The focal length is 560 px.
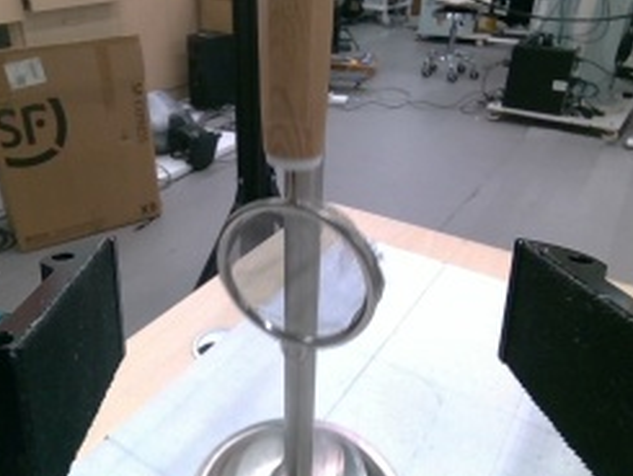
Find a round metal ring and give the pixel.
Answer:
(300,275)

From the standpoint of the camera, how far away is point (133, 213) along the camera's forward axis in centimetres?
202.6

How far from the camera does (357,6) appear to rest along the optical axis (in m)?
5.323

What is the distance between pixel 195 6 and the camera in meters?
3.274

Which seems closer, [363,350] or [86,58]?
[363,350]

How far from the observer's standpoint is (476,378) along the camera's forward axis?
0.506 metres

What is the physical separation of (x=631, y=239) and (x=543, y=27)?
167.7 centimetres

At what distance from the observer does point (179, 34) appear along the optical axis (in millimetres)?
3210

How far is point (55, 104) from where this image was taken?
1.697 metres

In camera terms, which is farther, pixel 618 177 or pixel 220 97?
pixel 220 97

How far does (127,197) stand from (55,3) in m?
1.186

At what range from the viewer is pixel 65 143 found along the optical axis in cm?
176.3

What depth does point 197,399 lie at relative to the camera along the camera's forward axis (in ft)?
1.515

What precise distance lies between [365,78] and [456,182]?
5.550 ft

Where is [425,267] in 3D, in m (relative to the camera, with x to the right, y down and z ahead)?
(0.122, 0.034, 0.660)

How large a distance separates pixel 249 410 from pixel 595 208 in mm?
2200

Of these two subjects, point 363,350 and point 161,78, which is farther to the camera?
point 161,78

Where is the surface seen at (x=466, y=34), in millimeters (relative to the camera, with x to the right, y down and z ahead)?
(1208, -1657, 4746)
